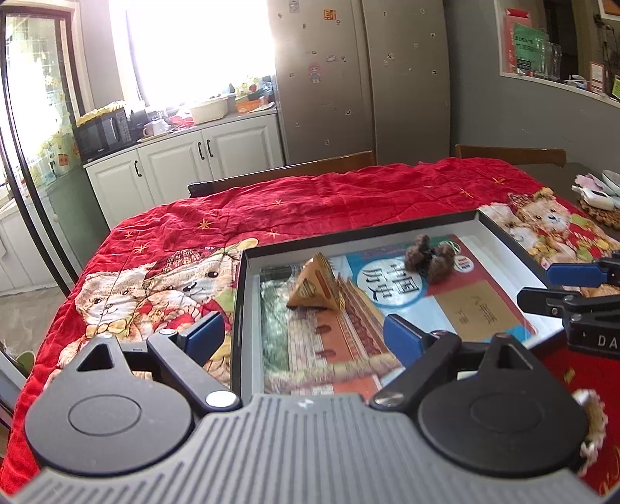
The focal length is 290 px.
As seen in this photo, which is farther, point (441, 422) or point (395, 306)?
point (395, 306)

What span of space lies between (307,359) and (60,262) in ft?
6.137

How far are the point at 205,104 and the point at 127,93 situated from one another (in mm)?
754

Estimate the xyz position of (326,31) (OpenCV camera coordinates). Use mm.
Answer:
(91, -983, 1048)

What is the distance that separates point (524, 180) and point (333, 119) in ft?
3.276

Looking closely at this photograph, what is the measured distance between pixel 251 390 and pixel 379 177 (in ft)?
1.509

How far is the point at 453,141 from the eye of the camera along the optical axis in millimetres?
1461

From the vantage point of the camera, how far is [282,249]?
34.3cm

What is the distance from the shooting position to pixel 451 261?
11.45 inches

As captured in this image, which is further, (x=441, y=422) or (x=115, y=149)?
(x=115, y=149)

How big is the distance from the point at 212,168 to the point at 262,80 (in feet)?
2.213

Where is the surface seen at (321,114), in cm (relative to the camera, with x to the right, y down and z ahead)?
(7.0, -62.7, 127.5)

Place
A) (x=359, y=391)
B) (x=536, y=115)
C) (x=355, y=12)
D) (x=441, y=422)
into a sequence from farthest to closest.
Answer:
(x=355, y=12)
(x=536, y=115)
(x=359, y=391)
(x=441, y=422)

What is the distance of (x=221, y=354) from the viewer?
261 mm

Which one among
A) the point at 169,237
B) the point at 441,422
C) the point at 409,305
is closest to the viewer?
the point at 441,422

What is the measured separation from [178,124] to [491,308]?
1869 mm

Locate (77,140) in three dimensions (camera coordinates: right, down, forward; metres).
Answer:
(-1.568, -0.723, 1.408)

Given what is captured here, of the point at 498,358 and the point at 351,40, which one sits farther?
the point at 351,40

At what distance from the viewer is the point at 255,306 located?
0.987 ft

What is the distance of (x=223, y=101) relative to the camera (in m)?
1.611

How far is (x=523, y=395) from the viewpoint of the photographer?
0.050 meters

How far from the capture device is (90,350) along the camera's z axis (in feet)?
0.241

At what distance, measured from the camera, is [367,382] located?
0.703 feet
